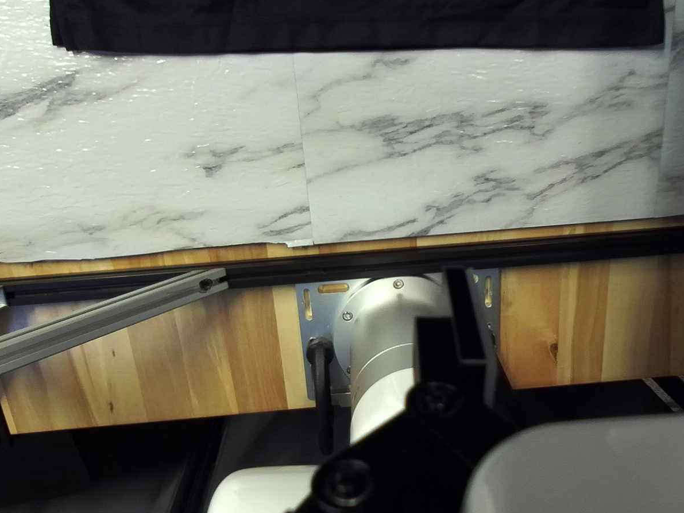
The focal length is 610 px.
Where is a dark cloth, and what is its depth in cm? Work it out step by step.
Location: (128, 8)
Edges: (50, 9), (662, 9)
Apparent size = 662 - 50 = 612 px
Physical size ≈ 47.1 cm
Distance = focal length × physical size / apparent size = 610 × 47.1 / 612 = 46.9 cm
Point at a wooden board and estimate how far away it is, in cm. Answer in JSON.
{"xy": [660, 315], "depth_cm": 58.5}
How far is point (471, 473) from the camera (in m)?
0.086
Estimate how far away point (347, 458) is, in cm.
9.9
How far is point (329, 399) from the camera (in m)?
0.574
